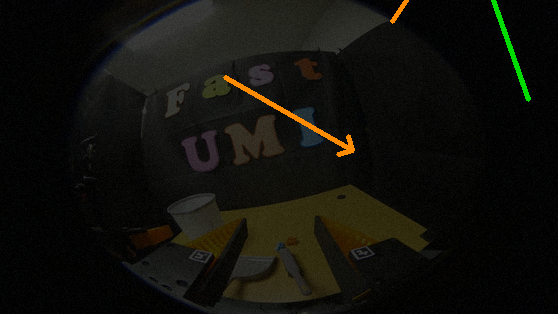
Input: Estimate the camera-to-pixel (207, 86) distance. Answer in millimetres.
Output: 707
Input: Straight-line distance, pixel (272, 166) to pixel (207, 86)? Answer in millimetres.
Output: 739
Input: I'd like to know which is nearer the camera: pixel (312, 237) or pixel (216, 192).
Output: pixel (312, 237)
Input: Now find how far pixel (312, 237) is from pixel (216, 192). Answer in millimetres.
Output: 635
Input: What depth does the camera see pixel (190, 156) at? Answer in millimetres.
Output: 782
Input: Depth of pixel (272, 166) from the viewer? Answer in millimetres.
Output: 798
